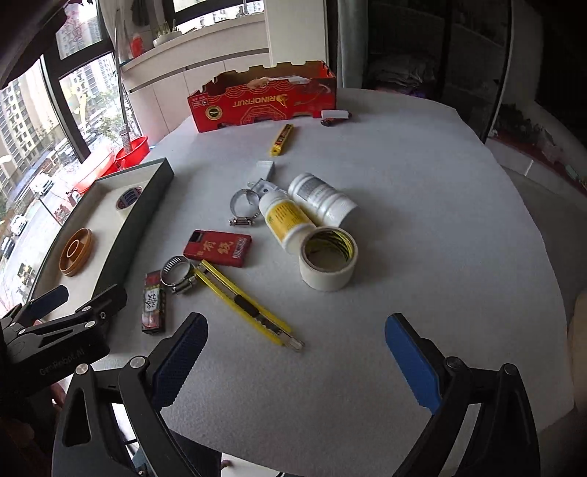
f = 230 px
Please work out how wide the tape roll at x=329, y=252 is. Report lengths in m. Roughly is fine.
0.04 metres
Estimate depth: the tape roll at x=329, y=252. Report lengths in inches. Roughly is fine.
8 inches
